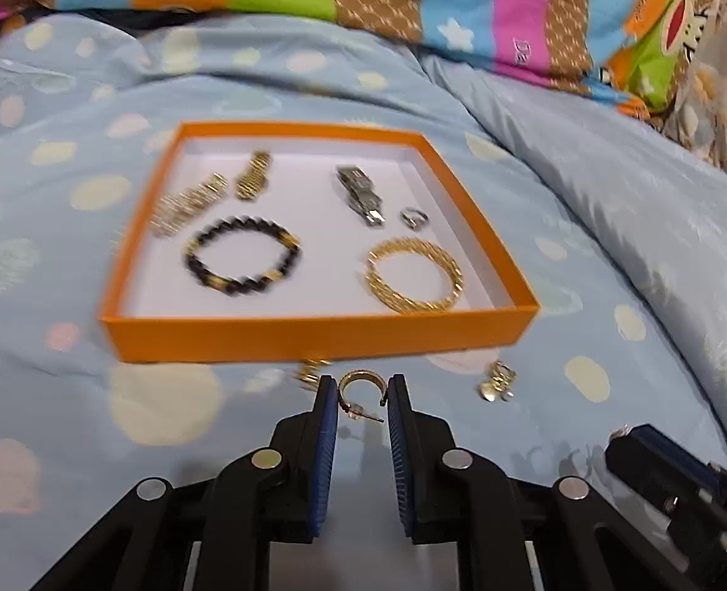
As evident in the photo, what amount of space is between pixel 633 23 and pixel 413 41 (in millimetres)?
598

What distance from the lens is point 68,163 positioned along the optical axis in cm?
24.5

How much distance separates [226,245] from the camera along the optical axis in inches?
8.48

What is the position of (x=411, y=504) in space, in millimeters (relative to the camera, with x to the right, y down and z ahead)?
(10, 44, 72)

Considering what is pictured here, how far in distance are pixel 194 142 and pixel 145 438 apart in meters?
0.24

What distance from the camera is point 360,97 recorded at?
0.38m

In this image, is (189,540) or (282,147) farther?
(282,147)

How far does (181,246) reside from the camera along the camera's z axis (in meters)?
0.21

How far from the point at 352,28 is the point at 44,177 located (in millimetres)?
432

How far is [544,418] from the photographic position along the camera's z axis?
0.568 feet

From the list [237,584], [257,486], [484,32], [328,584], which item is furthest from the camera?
[484,32]

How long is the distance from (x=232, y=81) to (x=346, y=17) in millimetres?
206

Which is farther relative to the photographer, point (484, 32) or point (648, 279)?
point (484, 32)

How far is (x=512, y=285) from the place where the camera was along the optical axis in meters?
0.21

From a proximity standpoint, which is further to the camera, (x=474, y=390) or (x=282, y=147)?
(x=282, y=147)

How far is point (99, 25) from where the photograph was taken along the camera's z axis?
32.3cm

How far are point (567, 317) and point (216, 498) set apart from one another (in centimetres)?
23.4

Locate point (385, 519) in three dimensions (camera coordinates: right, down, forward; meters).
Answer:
(0.009, 0.087, 0.131)

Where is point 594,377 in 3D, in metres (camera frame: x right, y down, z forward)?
(0.140, 0.050, 0.197)

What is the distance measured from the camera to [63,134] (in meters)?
0.27

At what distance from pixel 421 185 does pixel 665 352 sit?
0.798ft

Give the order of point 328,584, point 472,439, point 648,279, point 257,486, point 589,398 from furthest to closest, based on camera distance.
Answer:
point 648,279 → point 589,398 → point 472,439 → point 328,584 → point 257,486

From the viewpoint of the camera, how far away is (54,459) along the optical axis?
0.11m
